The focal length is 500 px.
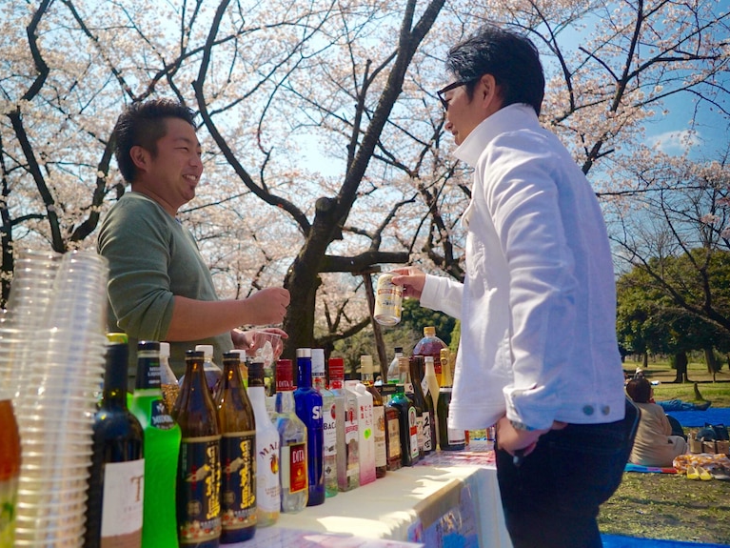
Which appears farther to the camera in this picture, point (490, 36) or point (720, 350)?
point (720, 350)

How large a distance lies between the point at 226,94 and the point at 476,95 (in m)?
9.73

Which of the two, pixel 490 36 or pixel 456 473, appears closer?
pixel 490 36

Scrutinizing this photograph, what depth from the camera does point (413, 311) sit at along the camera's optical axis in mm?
23093

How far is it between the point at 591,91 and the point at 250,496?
10.2 metres

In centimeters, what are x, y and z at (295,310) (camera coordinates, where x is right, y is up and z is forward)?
(-79, -41, 567)

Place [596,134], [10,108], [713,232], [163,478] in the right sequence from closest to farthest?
[163,478] → [10,108] → [596,134] → [713,232]

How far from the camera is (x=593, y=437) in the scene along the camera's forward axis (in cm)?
112

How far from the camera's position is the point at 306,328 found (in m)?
5.85

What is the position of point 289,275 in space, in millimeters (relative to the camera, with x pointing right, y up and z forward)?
(-861, -22, 5723)

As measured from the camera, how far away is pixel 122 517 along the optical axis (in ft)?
2.44

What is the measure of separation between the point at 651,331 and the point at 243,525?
2184 cm

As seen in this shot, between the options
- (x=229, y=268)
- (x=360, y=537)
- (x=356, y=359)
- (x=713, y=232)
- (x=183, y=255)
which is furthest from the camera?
(x=356, y=359)

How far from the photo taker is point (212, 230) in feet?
46.4

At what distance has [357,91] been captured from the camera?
396 inches

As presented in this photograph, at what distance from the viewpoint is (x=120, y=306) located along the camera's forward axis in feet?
4.74

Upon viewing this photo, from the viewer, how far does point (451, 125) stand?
151 cm

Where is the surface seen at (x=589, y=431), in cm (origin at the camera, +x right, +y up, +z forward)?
(49, -35, 113)

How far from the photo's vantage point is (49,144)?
10418mm

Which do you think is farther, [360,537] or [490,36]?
[490,36]

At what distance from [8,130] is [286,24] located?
657cm

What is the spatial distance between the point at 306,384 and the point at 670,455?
23.5ft

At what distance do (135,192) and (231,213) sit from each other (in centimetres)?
1240
